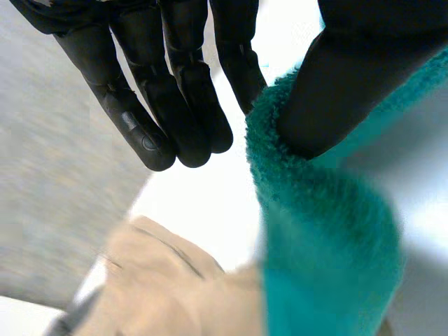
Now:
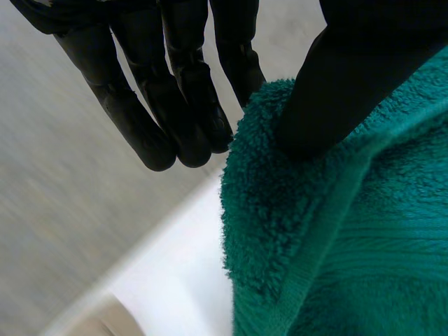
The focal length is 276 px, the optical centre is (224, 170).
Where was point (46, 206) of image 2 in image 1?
[59, 157]
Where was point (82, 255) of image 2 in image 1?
[104, 192]
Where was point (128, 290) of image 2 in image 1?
[151, 209]
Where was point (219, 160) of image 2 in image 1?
hidden
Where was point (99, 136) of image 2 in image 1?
[83, 82]
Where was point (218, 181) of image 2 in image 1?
hidden
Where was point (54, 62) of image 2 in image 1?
[12, 15]
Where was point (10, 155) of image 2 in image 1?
[10, 117]
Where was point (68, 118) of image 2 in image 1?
[48, 71]
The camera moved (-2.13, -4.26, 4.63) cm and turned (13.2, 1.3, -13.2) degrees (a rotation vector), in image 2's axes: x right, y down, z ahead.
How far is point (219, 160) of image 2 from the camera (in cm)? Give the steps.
Same point in image 1: hidden, so can't triangulate
Estimated depth: about 63.7 cm
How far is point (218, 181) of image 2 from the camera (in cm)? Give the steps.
Same point in image 1: hidden, so can't triangulate
Estimated depth: about 60.9 cm
